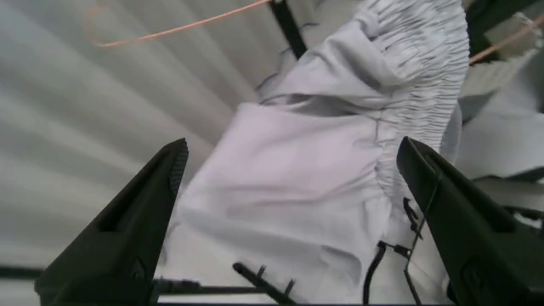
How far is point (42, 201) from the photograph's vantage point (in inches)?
38.10

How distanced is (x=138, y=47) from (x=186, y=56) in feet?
0.645

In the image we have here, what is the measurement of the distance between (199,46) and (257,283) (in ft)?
3.357

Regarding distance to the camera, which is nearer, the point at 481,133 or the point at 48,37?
the point at 48,37

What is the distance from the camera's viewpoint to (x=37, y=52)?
0.820 metres

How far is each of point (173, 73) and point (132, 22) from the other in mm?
241

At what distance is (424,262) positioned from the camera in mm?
766

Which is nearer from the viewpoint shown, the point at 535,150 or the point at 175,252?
the point at 535,150

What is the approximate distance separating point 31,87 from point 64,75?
98 mm

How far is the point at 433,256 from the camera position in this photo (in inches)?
30.37

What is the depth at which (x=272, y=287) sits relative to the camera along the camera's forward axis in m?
1.114

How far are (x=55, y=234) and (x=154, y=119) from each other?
0.567m

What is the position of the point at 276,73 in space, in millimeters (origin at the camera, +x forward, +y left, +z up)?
(1611, -35, 473)

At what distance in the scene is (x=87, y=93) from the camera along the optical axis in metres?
0.959

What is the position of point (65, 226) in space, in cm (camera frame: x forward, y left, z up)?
(104.3, 78.8, -27.7)

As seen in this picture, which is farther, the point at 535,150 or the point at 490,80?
the point at 535,150

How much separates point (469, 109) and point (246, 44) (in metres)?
0.996

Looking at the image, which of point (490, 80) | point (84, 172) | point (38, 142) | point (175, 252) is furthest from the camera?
point (175, 252)

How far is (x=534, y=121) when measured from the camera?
99.3cm

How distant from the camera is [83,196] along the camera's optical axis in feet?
3.487

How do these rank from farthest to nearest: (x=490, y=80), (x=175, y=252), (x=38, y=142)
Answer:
(x=175, y=252) > (x=38, y=142) > (x=490, y=80)

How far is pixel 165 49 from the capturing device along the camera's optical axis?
1061mm

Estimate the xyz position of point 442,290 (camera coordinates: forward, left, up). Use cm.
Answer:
(71.4, -44.9, -35.6)
